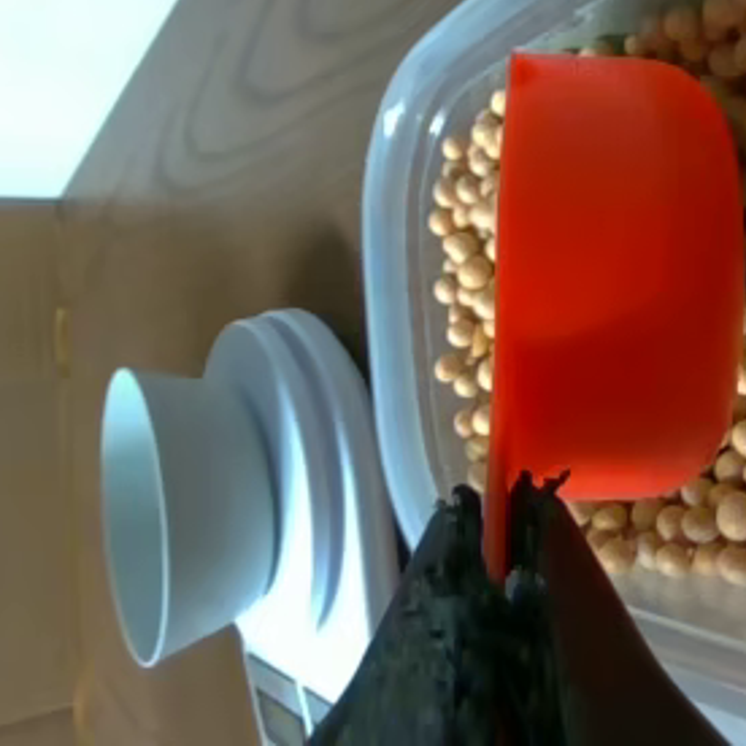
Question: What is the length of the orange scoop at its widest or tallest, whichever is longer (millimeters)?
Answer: 59mm.

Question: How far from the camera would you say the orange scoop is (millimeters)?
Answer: The depth is 109mm.

